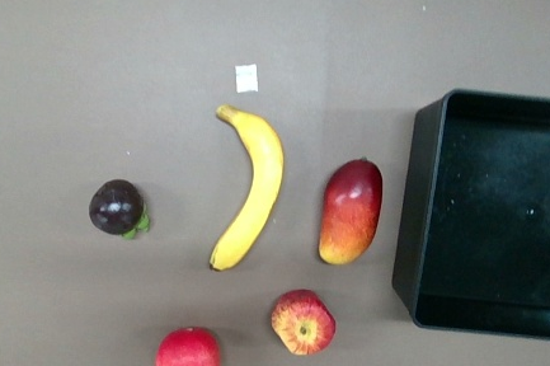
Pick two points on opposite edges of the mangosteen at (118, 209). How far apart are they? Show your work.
Actual size ~ 6.1 cm
Endpoints: (92, 223), (142, 198)
Size in the image = sqrt((142 - 92)**2 + (223 - 198)**2) = 56 px
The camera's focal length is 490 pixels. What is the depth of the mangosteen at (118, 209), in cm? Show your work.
Distance from the camera = focal length * actual size / size in the image = 490 * 6.1 / 56 = 53.4 cm
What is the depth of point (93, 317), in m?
0.61
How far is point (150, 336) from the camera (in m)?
0.61
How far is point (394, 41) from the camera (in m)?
0.56
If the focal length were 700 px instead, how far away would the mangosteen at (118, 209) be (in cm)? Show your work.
Distance from the camera = focal length * actual size / size in the image = 700 * 6.1 / 56 = 76.2 cm
